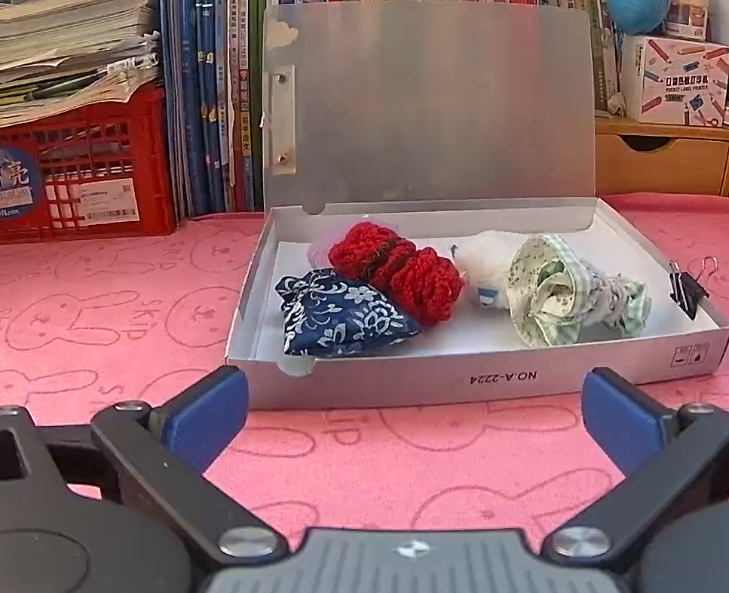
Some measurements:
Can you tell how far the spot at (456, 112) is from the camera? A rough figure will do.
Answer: about 50 centimetres
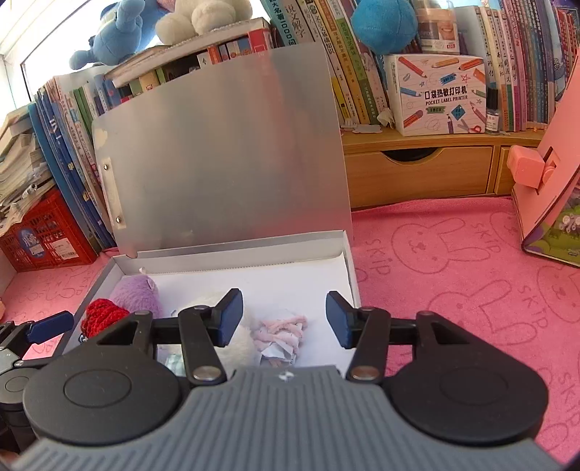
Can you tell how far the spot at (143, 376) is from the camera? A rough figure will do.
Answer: about 5 centimetres
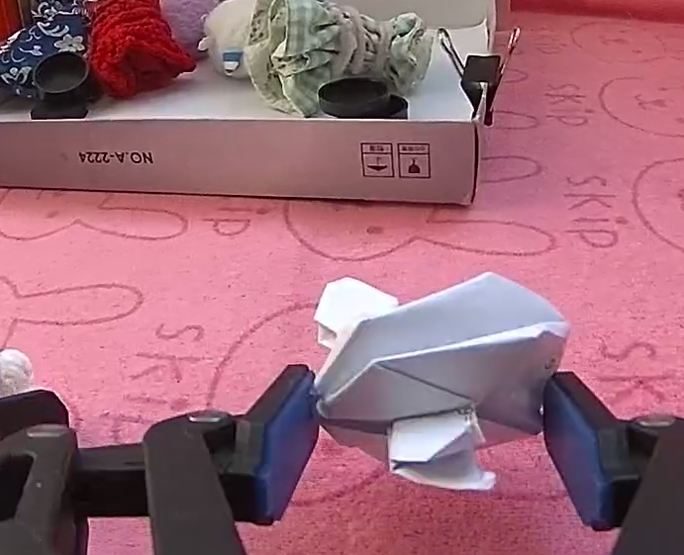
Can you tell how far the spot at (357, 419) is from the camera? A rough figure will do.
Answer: about 13 centimetres
